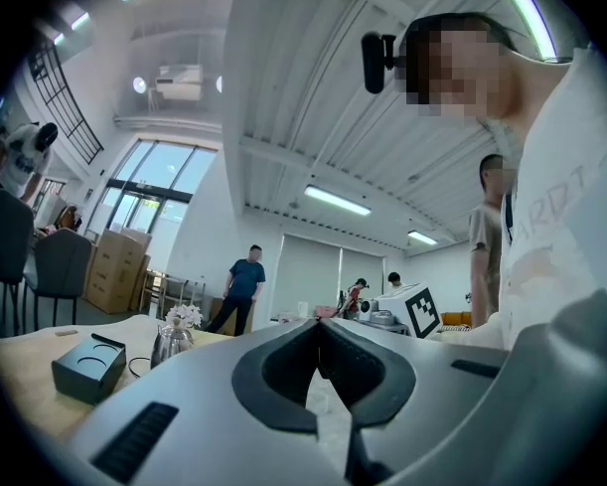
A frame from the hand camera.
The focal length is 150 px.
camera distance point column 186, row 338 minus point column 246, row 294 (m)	-1.96
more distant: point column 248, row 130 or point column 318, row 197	point column 318, row 197
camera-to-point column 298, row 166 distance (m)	1.98
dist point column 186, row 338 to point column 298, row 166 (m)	2.15
